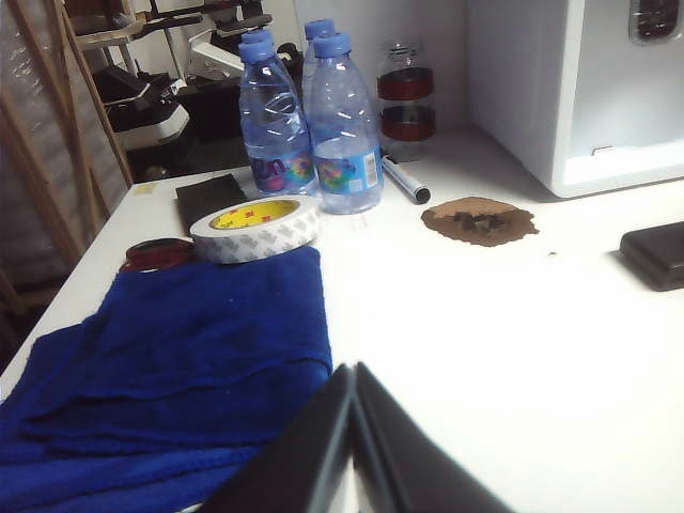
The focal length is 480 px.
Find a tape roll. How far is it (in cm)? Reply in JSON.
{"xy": [252, 230], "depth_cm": 39.6}
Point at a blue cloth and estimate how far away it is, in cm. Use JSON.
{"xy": [148, 398], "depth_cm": 28.0}
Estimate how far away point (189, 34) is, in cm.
351.3
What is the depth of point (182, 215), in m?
0.541
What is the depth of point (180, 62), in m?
3.321
